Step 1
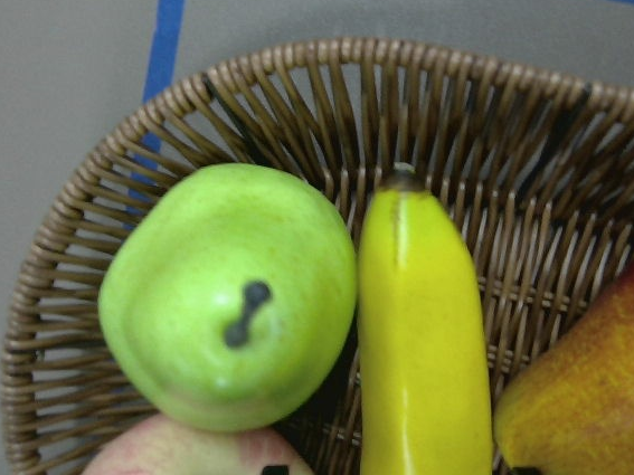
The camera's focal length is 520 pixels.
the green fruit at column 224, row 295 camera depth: 12.4 cm
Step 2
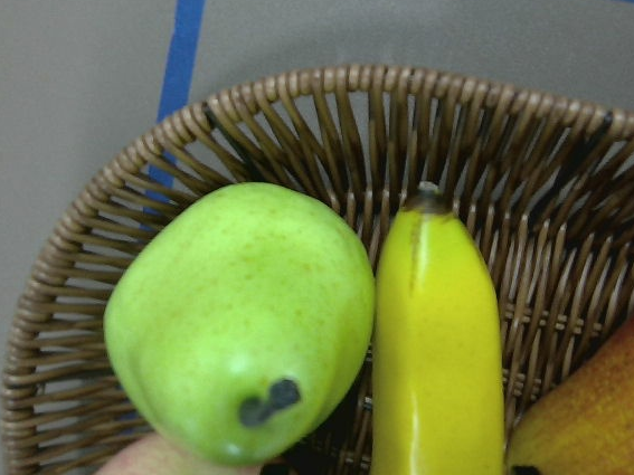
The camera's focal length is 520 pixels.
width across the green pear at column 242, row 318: 7.1 cm
